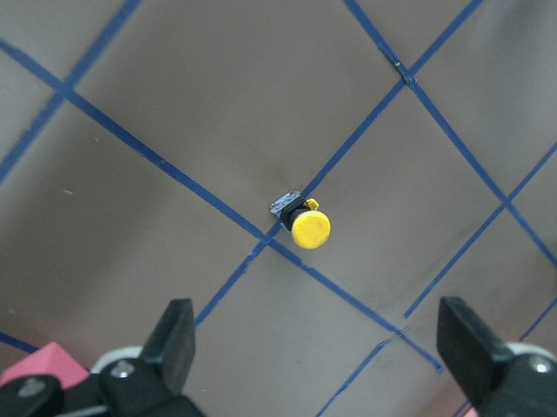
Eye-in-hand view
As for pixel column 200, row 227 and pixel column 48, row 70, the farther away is pixel column 200, row 227.
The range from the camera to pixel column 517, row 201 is fifty-five centimetres.
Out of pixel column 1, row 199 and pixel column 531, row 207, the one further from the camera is pixel column 531, row 207.
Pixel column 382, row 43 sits forty-two centimetres from the camera.
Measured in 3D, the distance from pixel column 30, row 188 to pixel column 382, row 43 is thirty-seven centimetres.
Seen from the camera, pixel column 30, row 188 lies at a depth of thirty-six centimetres.
